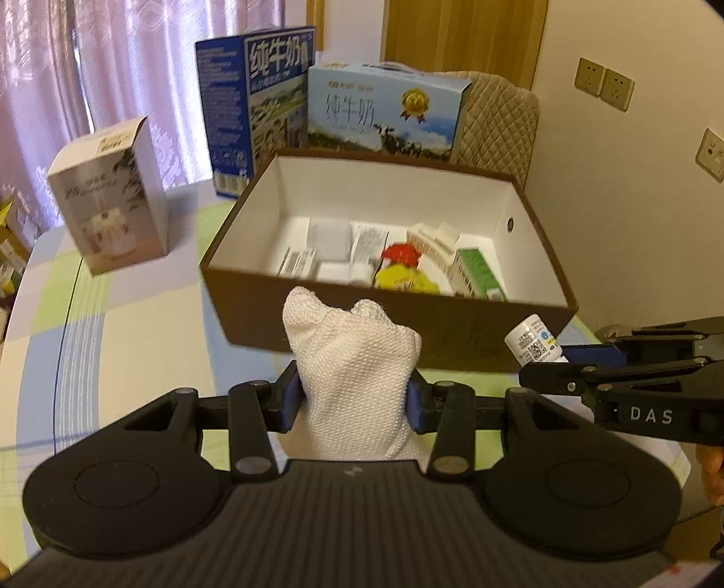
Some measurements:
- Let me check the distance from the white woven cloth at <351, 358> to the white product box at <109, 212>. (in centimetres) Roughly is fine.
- 41 cm.
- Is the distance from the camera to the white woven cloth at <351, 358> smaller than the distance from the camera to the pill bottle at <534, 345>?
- Yes.
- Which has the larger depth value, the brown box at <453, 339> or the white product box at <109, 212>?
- The white product box.
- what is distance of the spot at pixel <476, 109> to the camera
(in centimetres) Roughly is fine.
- 68 cm.
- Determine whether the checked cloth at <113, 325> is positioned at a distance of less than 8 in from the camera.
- No.
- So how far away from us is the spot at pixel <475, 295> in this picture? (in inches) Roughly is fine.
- 14 in.
